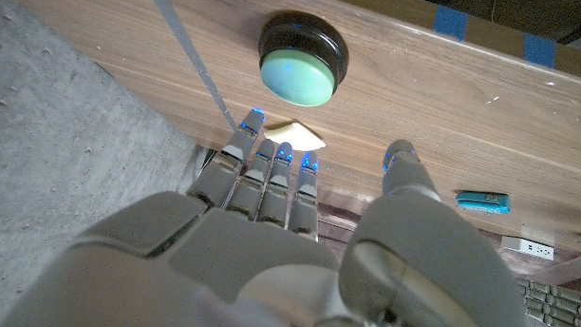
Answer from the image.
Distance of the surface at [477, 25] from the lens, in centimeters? Depth: 15.6 centimeters.
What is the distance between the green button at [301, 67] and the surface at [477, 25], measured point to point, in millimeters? Looks like 129 millimeters.
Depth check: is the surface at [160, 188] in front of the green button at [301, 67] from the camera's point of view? No
